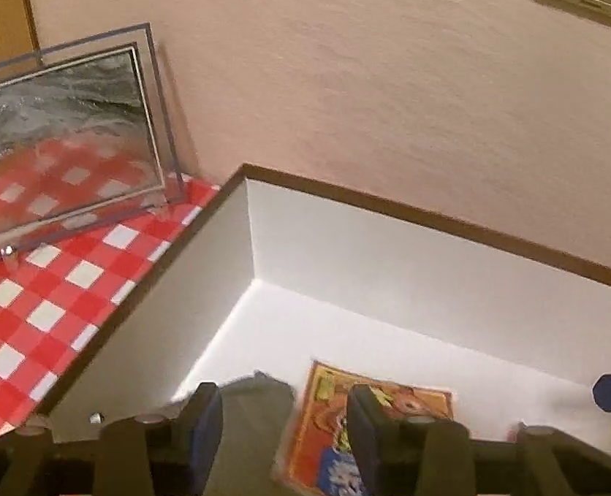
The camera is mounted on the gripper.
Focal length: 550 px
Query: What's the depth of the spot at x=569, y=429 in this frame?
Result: 347 millimeters
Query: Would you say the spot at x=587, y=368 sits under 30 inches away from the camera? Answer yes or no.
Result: yes
